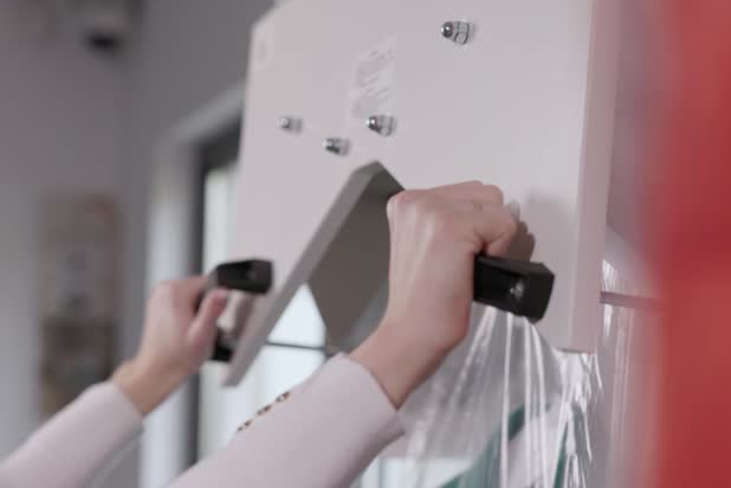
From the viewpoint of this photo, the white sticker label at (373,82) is 40.2in away.
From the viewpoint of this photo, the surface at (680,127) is 22.7in away.
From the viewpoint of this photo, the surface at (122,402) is 49.7in away.
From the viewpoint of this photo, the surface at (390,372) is 32.7in away.
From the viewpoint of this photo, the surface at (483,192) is 33.0in away.
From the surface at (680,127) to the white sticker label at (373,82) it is 18.6in.
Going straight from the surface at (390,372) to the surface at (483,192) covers 4.5in.
